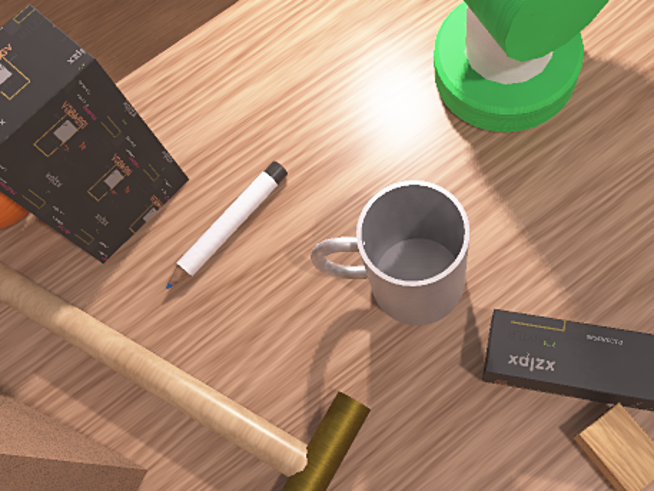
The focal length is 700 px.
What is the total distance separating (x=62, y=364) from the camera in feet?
1.799

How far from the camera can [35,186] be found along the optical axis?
46.4 centimetres

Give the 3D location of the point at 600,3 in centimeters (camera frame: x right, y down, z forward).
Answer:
(18.3, -16.2, 45.7)

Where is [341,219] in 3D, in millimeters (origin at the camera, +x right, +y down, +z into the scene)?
(13, -20, 554)

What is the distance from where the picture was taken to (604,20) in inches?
22.86

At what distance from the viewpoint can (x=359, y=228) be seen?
1.446ft

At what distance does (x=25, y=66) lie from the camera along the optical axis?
43.9 cm

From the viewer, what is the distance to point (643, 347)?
446 mm

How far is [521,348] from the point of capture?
0.458 meters

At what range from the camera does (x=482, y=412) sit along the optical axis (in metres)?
0.485

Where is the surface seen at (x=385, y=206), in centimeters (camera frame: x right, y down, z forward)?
(4.0, -2.6, 46.5)

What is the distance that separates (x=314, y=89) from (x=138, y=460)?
0.328 m

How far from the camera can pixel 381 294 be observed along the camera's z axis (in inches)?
18.55
